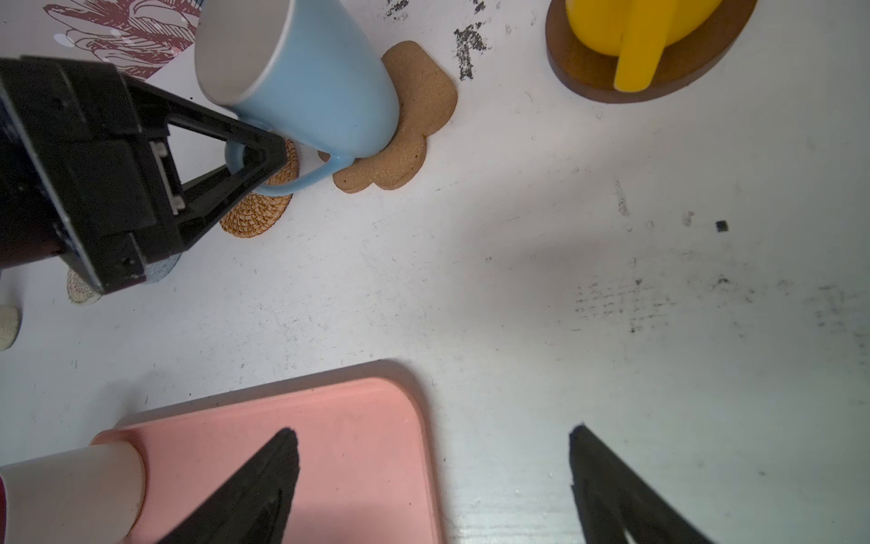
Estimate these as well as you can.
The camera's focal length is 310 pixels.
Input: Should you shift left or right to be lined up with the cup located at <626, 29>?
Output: For the cup located at <626, 29>, it's right.
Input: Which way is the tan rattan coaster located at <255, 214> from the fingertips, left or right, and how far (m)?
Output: Probably 0.171 meters left.
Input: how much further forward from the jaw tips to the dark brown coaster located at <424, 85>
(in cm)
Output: 21.4 centimeters along the approach axis.
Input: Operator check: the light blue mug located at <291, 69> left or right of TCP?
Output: Looks like left.
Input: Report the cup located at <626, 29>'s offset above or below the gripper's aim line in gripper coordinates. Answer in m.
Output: The gripper should go 0.114 meters up.
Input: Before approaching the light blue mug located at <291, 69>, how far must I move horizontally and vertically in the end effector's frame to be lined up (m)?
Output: Move 0.072 meters left and 0.103 meters up.
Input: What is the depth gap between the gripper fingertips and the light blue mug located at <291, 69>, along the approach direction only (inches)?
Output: That'd be 4.5 inches.
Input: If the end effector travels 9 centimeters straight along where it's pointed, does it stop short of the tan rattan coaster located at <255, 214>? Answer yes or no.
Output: yes
